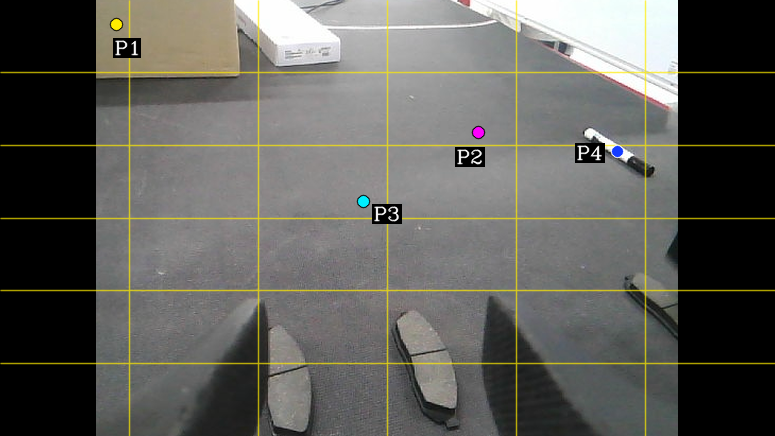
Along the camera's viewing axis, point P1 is 85 centimetres out.
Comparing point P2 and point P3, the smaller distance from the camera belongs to point P3.
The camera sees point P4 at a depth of 80 centimetres.
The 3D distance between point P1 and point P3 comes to 55 centimetres.
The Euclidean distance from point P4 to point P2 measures 21 centimetres.
